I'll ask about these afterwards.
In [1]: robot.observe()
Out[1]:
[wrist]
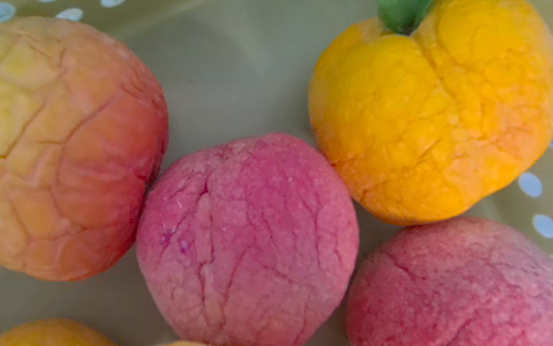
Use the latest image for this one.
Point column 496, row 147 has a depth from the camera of 12.0 cm.
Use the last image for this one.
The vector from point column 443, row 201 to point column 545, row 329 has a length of 3.8 cm.
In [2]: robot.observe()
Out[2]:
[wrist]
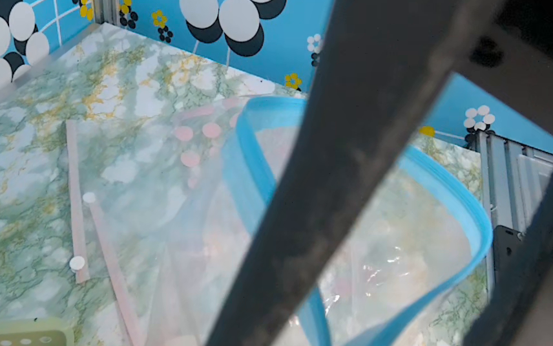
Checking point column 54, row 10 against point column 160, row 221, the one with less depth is point column 160, row 221.
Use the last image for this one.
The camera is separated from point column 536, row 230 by 8.4 cm.
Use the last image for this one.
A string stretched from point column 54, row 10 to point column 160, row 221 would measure 45.8 cm.
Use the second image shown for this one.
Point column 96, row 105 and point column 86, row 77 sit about 7.4 cm from each other.
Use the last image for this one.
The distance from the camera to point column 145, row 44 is 80.4 cm.
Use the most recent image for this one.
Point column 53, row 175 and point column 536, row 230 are 56.7 cm apart.
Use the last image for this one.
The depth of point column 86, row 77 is 69.5 cm.
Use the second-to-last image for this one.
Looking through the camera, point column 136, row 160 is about 10.5 cm away.
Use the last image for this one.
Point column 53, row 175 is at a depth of 53.9 cm.
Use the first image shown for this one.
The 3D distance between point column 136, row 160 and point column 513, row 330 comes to 10.3 cm.
